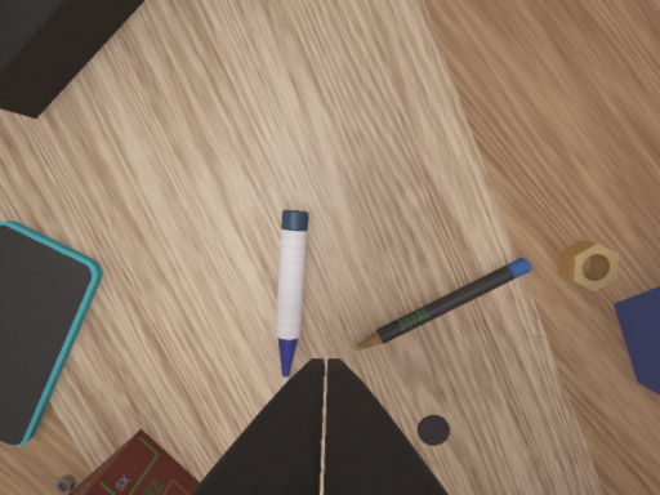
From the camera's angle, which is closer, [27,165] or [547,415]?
[27,165]

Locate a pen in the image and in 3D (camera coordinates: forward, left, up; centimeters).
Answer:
(446, 303), at (19.4, -7.2, -3.4)

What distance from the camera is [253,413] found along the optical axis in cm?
21.5

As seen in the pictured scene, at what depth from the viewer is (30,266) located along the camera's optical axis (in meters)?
0.19

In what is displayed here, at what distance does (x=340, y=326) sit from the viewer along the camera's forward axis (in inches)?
8.11

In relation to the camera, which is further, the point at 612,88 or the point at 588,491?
the point at 588,491

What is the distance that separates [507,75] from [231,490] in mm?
229

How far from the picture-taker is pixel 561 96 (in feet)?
0.61

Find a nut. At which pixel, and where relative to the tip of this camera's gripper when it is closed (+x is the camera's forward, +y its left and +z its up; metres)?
[597, 270], offset (0.094, -0.167, 0.025)

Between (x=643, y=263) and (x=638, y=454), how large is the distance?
0.14 meters

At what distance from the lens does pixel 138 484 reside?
0.19 metres

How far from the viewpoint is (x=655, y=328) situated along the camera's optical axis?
0.18 m

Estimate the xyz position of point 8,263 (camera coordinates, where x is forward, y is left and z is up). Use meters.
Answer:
(0.192, 0.196, -0.010)

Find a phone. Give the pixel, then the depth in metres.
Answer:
(38, 321), 0.198 metres

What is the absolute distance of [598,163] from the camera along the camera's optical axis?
19.3 cm

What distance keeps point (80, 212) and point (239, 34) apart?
144 mm

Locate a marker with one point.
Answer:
(290, 285)

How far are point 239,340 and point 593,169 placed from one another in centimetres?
24.7

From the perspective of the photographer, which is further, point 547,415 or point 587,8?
point 547,415

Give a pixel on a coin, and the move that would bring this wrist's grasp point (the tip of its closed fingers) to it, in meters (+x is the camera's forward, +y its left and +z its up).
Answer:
(433,429), offset (0.112, -0.072, -0.085)

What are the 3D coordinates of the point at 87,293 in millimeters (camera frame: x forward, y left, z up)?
(195, 150, -28)

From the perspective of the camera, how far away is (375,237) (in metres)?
0.20
